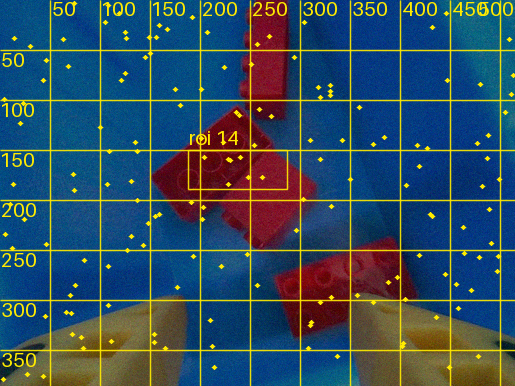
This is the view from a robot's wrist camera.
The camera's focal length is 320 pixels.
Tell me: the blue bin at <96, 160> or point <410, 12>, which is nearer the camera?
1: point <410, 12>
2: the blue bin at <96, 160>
1
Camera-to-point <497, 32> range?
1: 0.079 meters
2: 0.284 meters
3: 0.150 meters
1
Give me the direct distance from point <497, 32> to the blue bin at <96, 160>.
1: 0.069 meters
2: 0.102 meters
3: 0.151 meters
3
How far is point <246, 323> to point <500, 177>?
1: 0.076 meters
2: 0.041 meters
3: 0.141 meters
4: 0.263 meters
3
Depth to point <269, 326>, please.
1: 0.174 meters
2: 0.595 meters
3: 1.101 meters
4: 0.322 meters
1
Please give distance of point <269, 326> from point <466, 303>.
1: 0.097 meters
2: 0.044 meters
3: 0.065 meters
1
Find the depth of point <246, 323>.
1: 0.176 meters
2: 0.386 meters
1
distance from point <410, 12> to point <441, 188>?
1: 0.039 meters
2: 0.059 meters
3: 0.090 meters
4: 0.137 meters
2
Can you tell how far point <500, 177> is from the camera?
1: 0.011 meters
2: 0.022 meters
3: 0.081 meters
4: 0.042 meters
3
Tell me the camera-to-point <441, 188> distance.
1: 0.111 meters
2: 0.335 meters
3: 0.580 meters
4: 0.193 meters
1
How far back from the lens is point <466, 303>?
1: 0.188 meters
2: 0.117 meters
2
